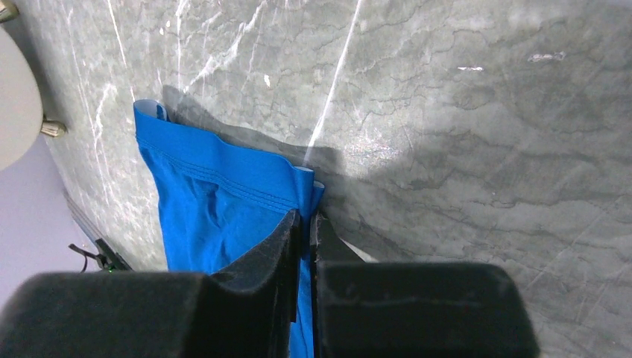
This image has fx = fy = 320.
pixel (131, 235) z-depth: 427 mm
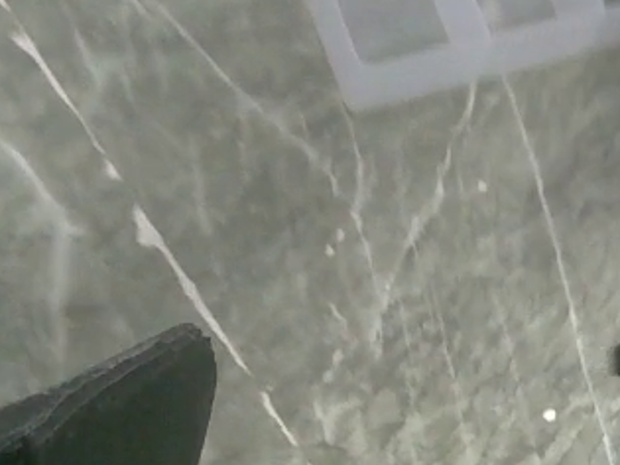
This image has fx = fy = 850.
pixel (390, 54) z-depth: 472 mm
